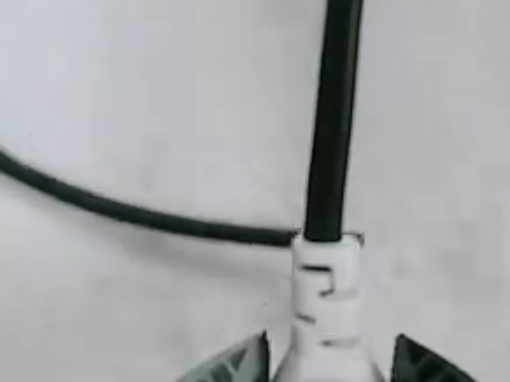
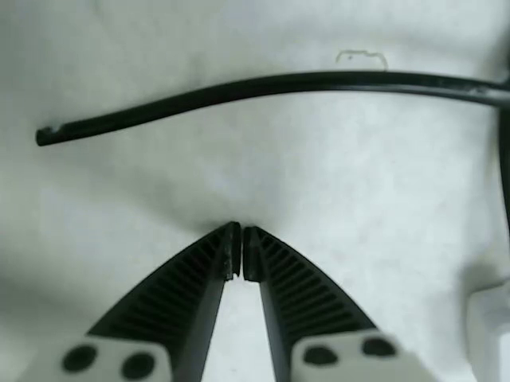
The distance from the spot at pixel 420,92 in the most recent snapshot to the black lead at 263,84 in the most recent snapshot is 4 centimetres.
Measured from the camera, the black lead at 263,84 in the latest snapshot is 10 centimetres away.
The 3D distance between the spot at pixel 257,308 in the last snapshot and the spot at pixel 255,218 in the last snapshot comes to 4 centimetres.
